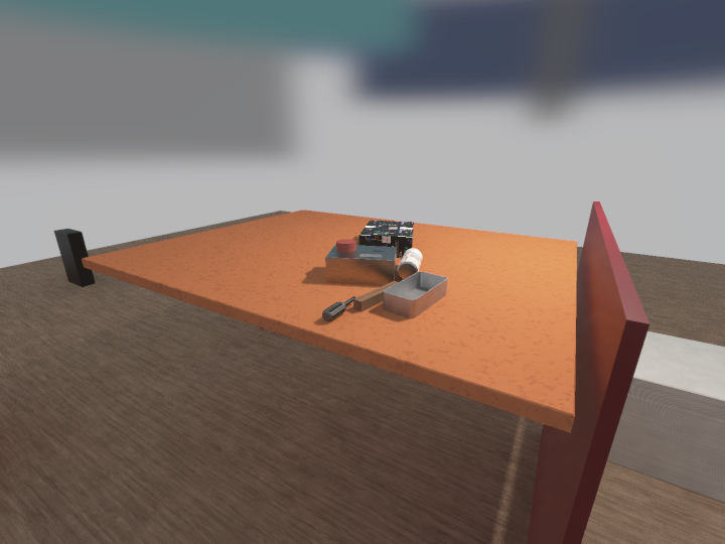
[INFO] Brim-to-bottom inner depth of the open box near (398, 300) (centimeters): 4
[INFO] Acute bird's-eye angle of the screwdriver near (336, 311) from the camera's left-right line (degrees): 60
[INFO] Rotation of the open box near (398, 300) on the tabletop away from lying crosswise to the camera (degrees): 53
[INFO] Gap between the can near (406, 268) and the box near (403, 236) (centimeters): 6
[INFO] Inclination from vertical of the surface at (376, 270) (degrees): 0
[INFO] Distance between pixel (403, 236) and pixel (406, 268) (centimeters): 21
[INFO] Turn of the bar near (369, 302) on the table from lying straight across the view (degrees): 49
